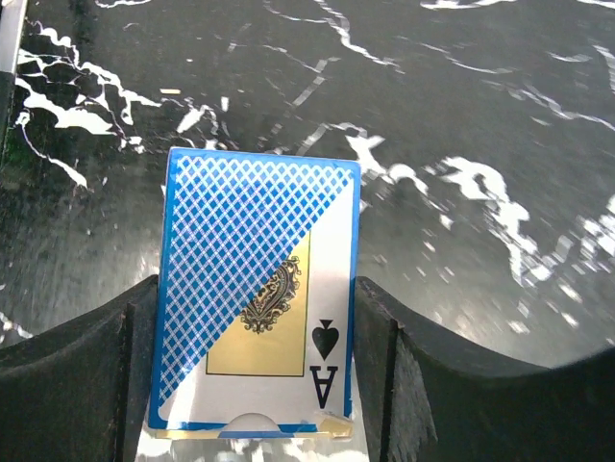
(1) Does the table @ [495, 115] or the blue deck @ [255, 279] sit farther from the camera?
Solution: table
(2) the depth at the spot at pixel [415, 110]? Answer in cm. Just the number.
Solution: 18.7
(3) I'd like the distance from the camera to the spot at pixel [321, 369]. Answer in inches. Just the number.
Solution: 5.3
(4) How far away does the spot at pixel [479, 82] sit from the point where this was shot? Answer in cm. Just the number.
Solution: 19.1
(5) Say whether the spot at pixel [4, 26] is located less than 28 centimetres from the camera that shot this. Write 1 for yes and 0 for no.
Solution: 1
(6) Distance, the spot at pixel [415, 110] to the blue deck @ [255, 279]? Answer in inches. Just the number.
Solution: 4.3
